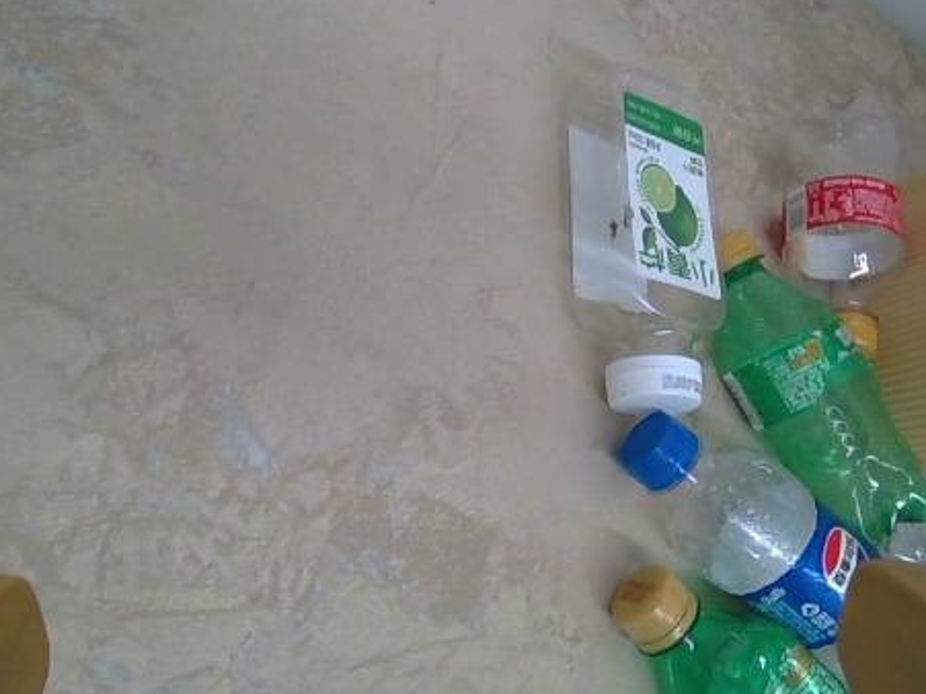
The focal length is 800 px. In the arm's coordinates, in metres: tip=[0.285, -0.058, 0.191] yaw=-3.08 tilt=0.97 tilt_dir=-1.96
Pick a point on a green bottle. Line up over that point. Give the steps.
Green bottle: pixel (816, 409)
Going straight down, the gripper lands at: (108, 616)
Error right in the image ≈ 0.289 m
Error up in the image ≈ 0.094 m
Image right, in the arm's axes = (cos(yaw), sin(yaw)) = (cos(-3.08), sin(-3.08)) = (-0.998, -0.062)
Image up, in the arm's axes = (-sin(yaw), cos(yaw)) = (0.062, -0.998)
Move = error right × image right + error up × image up = 0.289 × (-0.998, -0.062) + 0.094 × (0.062, -0.998) = (-0.283, -0.112) m
Goal = tip + move = (0.285, -0.058) + (-0.283, -0.112) = (0.002, -0.170) m
Length of the move = √((-0.283)² + (-0.112)²) = 0.304 m
Lined up before the move (within 0.02 m)? 0.304 ≥ 0.02, so no
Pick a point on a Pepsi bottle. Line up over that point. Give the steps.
Pepsi bottle: pixel (775, 532)
Going straight down, the gripper lands at: (108, 616)
Error right in the image ≈ 0.244 m
Error up in the image ≈ 0.036 m
Image right, in the arm's axes = (cos(yaw), sin(yaw)) = (cos(-3.08), sin(-3.08)) = (-0.998, -0.062)
Image up, in the arm's axes = (-sin(yaw), cos(yaw)) = (0.062, -0.998)
Move = error right × image right + error up × image up = 0.244 × (-0.998, -0.062) + 0.036 × (0.062, -0.998) = (-0.241, -0.051) m
Goal = tip + move = (0.285, -0.058) + (-0.241, -0.051) = (0.044, -0.109) m
Length of the move = √((-0.241)² + (-0.051)²) = 0.246 m
Lined up before the move (within 0.02 m)? 0.246 ≥ 0.02, so no
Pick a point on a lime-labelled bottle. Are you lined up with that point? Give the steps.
Lime-labelled bottle: pixel (651, 224)
Going straight down, the gripper lands at: (108, 616)
Error right in the image ≈ 0.192 m
Error up in the image ≈ 0.163 m
Image right, in the arm's axes = (cos(yaw), sin(yaw)) = (cos(-3.08), sin(-3.08)) = (-0.998, -0.062)
Image up, in the arm's axes = (-sin(yaw), cos(yaw)) = (0.062, -0.998)
Move = error right × image right + error up × image up = 0.192 × (-0.998, -0.062) + 0.163 × (0.062, -0.998) = (-0.182, -0.175) m
Goal = tip + move = (0.285, -0.058) + (-0.182, -0.175) = (0.103, -0.233) m
Length of the move = √((-0.182)² + (-0.175)²) = 0.252 m
Lined up (within 0.02 m)? 0.252 ≥ 0.02, so no
